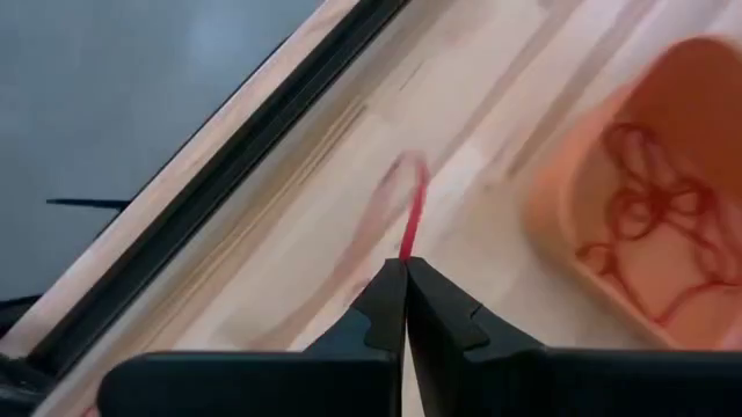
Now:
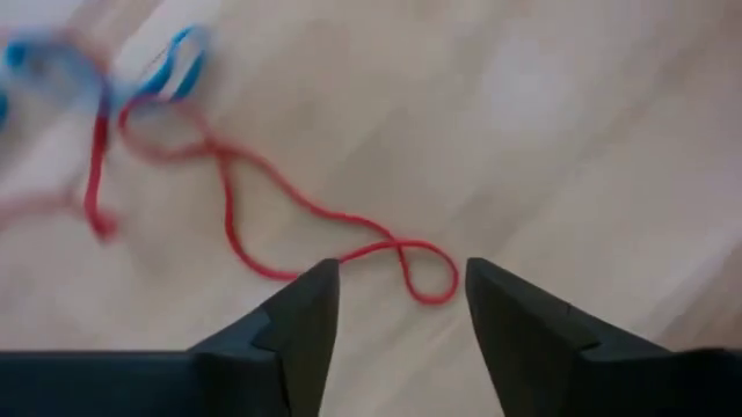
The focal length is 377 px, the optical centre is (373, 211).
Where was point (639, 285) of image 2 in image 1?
out of view
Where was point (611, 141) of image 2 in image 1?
out of view
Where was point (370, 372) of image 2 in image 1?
out of view
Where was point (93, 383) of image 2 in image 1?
on the gripper
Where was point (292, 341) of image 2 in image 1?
on the gripper
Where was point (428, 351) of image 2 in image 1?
out of view
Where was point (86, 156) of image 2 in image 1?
out of view
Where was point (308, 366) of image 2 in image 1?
on the gripper
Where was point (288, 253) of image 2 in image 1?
out of view
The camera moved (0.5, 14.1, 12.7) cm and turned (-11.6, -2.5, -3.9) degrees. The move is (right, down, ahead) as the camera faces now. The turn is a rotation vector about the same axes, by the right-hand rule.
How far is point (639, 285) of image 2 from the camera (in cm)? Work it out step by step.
Match in image 1: out of view, so can't triangulate
Depth by eye ≈ 15.7 cm
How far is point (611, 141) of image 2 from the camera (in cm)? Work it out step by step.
Match in image 1: out of view, so can't triangulate
Depth by eye ≈ 14.9 cm
